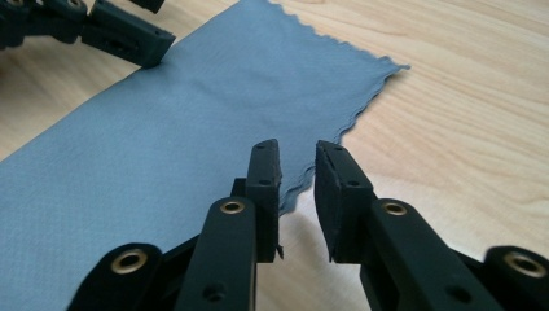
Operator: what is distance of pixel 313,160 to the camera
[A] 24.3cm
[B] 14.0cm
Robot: B
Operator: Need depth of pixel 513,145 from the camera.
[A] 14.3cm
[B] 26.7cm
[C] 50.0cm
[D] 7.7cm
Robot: A
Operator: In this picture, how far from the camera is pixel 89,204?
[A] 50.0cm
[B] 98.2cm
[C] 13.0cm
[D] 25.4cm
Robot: C
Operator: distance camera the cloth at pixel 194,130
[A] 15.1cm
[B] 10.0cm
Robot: A
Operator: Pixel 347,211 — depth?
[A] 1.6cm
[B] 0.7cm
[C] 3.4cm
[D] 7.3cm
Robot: D
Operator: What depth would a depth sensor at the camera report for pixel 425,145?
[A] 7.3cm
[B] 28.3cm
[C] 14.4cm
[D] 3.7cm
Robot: C
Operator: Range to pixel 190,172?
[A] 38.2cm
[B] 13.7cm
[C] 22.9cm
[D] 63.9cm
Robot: B
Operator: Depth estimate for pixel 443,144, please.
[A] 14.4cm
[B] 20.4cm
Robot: A
